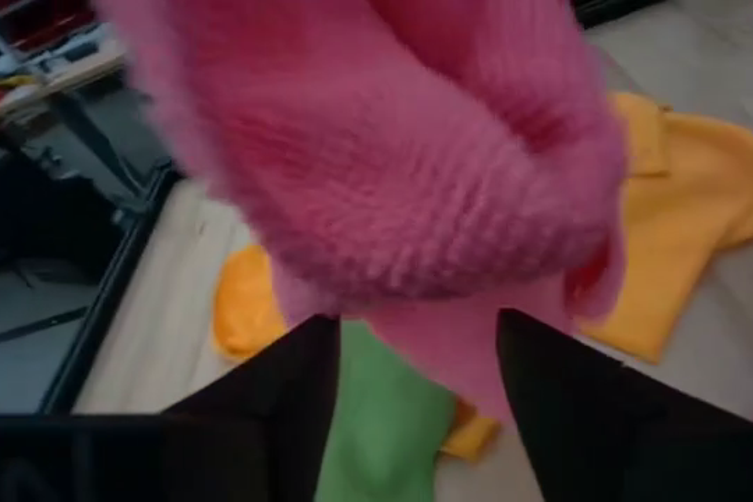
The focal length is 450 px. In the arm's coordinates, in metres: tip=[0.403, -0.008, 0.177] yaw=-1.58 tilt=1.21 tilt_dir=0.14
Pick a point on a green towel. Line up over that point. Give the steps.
Green towel: pixel (377, 417)
Going straight down, the gripper lands at: (428, 333)
Gap right in the image ≈ -0.072 m
Gap up in the image ≈ 0.062 m, ignoring height (the point only appears below the landing spot because of the viewpoint)
Image right, in the arm's axes = (cos(yaw), sin(yaw)) = (cos(-1.58), sin(-1.58)) = (-0.009, -1.000)
Image up, in the arm's axes = (-sin(yaw), cos(yaw)) = (1.000, -0.009)
Move = gap right × image right + gap up × image up = -0.072 × (-0.009, -1.000) + 0.062 × (1.000, -0.009) = (0.063, 0.071) m
New position = tip + move = (0.403, -0.008) + (0.063, 0.071) = (0.466, 0.063) m
Length of the move = √(0.063² + 0.071²) = 0.095 m
Already lined up (within 0.02 m)? 0.095 ≥ 0.02, so no
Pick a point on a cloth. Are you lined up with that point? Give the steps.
Cloth: pixel (398, 181)
Going straight down, the gripper lands at: (428, 333)
Gap right in the image ≈ 0.005 m, ignoring height (the point only appears left of the landing spot because of the viewpoint)
Gap up in the image ≈ 0.014 m
Image right, in the arm's axes = (cos(yaw), sin(yaw)) = (cos(-1.58), sin(-1.58)) = (-0.009, -1.000)
Image up, in the arm's axes = (-sin(yaw), cos(yaw)) = (1.000, -0.009)
Move = gap right × image right + gap up × image up = 0.005 × (-0.009, -1.000) + 0.014 × (1.000, -0.009) = (0.014, -0.005) m
New position = tip + move = (0.403, -0.008) + (0.014, -0.005) = (0.417, -0.013) m
Length of the move = √(0.014² + (-0.005)²) = 0.015 m
Lined up (within 0.02 m)? 0.015 < 0.02, so yes
